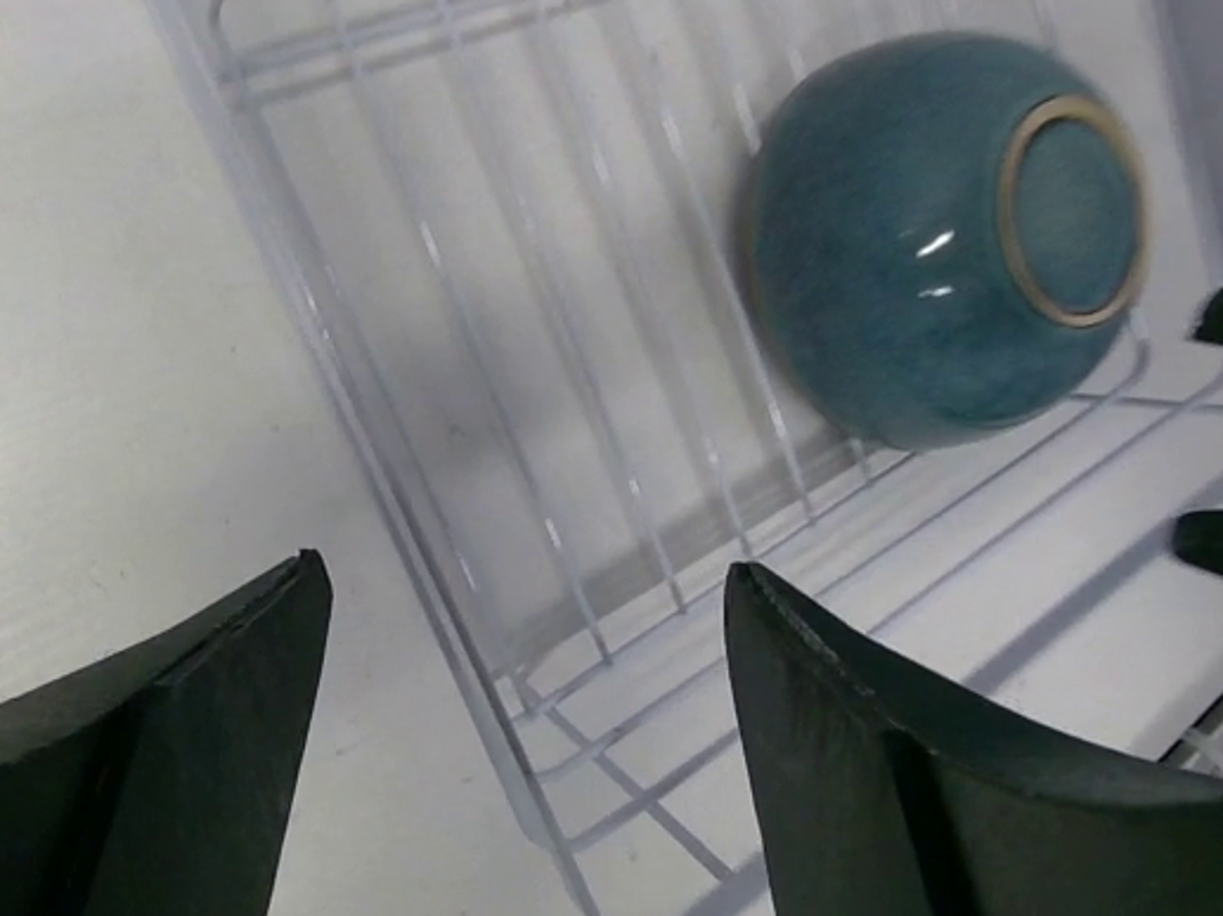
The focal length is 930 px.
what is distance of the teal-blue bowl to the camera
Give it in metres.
0.261
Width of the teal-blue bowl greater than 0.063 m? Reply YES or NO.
YES
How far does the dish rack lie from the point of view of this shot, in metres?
0.286
